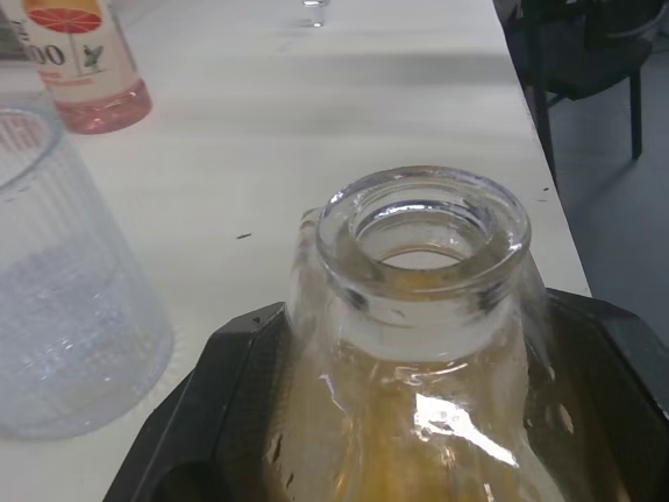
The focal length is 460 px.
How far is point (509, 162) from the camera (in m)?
0.272
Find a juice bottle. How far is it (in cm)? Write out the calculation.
Position in the image: (68, 30)
Edge pixels: (39, 71), (120, 28)
Span in pixels = √((120 - 39)² + (71 - 28)²) = 92 px
Actual span ≈ 5.9 cm
Depth = focal length · actual span / span in pixels = 460 · 5.9 / 92 = 29.5 cm
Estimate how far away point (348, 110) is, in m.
0.332
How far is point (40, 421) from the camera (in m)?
0.157
